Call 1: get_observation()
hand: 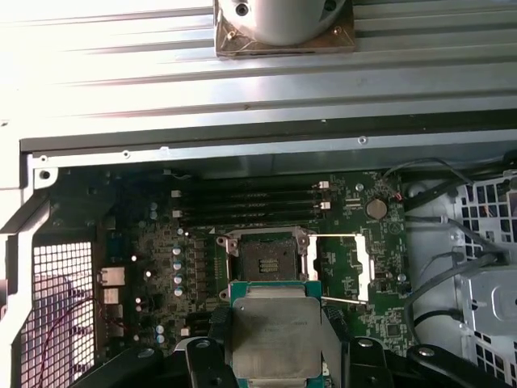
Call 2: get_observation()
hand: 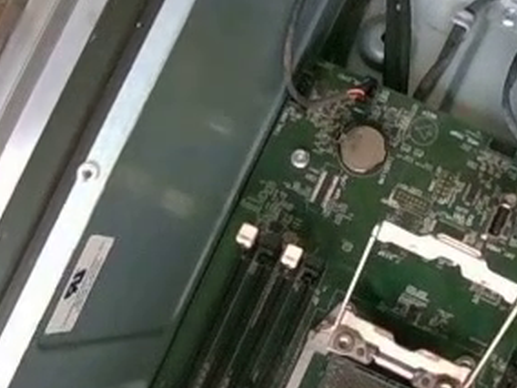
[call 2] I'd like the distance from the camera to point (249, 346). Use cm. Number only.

31.0

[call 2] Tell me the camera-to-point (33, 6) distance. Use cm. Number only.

37.6

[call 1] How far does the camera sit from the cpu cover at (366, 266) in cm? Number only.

27.9

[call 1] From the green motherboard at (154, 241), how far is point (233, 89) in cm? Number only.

19.1

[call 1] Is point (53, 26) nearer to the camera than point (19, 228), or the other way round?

point (19, 228)

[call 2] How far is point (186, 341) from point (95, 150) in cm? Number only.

15.9

